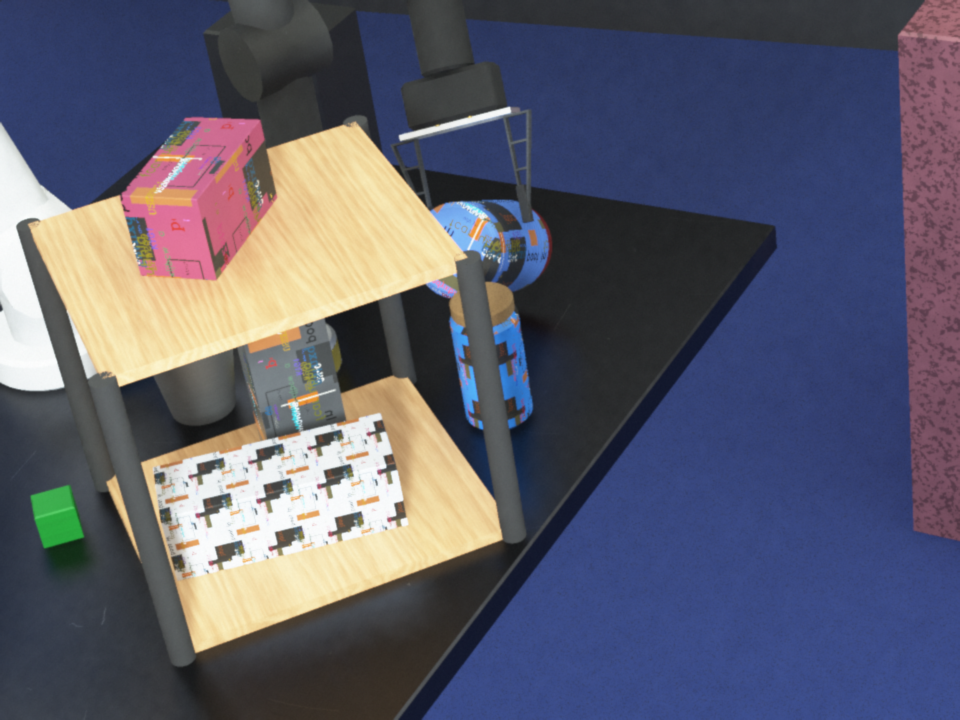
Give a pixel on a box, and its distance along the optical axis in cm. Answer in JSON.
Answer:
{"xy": [199, 198], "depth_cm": 163.5}

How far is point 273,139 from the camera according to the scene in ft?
7.337

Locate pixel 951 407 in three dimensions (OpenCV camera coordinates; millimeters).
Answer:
(659, 66, 3010)

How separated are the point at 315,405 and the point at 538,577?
1.396m

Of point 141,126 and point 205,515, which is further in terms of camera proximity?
point 141,126

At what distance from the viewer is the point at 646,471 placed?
3.384m

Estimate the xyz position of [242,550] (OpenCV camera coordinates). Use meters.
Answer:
(-0.198, 0.159, 1.797)

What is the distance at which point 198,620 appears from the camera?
5.759 feet

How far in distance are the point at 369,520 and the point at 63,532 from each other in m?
0.279

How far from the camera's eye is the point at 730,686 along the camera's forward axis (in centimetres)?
296.6

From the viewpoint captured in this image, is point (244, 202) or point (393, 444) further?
point (393, 444)

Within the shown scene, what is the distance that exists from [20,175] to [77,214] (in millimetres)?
231

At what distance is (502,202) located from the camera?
79.93 inches

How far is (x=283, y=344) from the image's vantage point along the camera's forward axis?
1.821 m

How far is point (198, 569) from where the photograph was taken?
70.79 inches

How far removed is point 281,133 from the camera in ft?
7.305

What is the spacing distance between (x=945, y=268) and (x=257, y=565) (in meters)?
1.381

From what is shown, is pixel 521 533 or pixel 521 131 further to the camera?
pixel 521 131
